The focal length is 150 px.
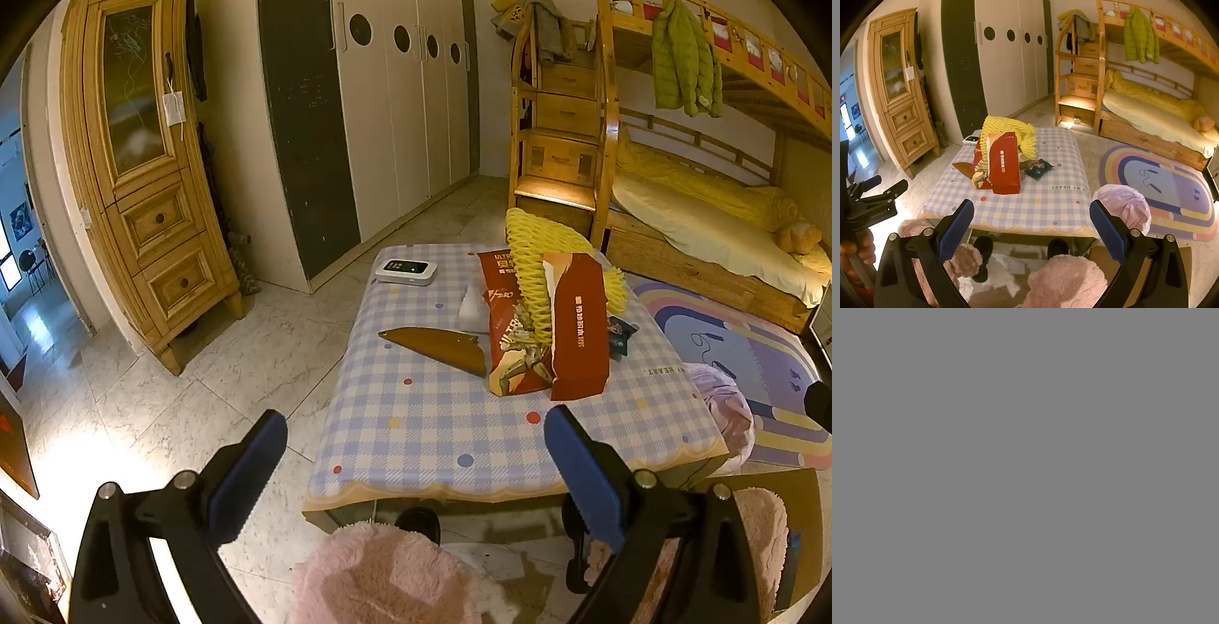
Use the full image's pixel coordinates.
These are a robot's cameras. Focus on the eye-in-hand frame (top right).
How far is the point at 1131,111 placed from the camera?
105.5 centimetres

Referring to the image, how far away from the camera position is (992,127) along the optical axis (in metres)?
0.369

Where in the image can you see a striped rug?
[1171,184]

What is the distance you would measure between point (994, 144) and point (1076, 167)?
0.817 ft

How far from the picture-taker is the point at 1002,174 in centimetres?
35.0

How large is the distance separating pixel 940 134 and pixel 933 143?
0.234 metres

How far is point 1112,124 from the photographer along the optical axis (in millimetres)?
1231

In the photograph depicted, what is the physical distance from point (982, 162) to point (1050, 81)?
2.615 meters

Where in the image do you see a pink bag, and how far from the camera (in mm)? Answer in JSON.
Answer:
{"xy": [1124, 208], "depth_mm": 546}

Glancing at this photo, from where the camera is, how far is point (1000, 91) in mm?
1515

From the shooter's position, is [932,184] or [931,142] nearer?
[932,184]

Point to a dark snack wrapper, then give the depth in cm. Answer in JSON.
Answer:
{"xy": [1039, 167], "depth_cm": 41.1}

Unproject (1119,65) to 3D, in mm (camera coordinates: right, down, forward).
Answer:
(1518, -1641, 1759)

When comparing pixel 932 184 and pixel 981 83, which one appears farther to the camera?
pixel 981 83

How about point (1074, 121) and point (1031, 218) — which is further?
point (1074, 121)

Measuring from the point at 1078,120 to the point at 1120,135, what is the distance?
0.514 m

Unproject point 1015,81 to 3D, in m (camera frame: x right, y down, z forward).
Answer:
(-0.204, -1.018, 1.662)

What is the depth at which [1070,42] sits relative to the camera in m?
1.756

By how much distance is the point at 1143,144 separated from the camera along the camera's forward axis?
1130 mm

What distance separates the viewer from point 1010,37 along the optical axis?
49.47 inches
